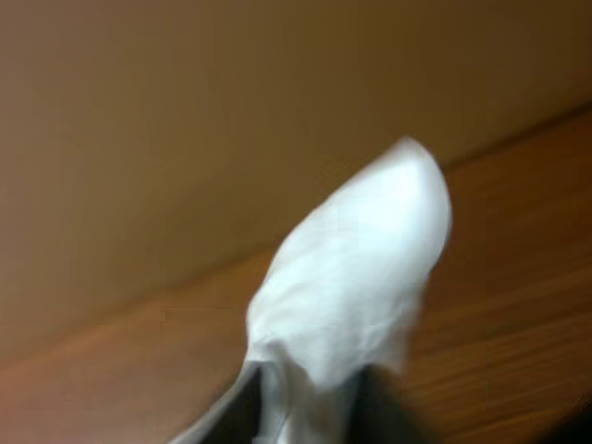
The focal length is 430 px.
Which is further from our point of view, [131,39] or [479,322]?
[479,322]

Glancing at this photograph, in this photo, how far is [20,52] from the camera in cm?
20.3

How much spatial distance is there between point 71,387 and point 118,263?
111mm

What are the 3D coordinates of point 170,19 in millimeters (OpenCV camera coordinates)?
(-59, -96, 205)

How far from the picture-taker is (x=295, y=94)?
25.7cm

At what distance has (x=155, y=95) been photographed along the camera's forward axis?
0.776ft

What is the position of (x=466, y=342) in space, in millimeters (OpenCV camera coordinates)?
(105, 74, 261)

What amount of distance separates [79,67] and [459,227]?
0.251m

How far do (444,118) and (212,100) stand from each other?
16.1cm

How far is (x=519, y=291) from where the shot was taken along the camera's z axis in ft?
0.867

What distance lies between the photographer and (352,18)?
0.226 metres

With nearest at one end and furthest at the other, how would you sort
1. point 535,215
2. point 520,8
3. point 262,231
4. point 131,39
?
point 131,39 → point 520,8 → point 535,215 → point 262,231

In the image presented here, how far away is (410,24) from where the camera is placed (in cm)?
23.6

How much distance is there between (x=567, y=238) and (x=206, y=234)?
25.6cm

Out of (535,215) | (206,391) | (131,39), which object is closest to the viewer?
(131,39)

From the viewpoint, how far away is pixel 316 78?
25.1 centimetres

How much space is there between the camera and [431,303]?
0.281 m

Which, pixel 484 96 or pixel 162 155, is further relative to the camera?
pixel 484 96

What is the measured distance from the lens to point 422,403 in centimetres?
25.3

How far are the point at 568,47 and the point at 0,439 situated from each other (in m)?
0.518

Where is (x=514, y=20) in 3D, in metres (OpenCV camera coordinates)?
(0.129, -0.119, 0.248)

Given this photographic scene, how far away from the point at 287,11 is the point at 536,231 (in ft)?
0.683
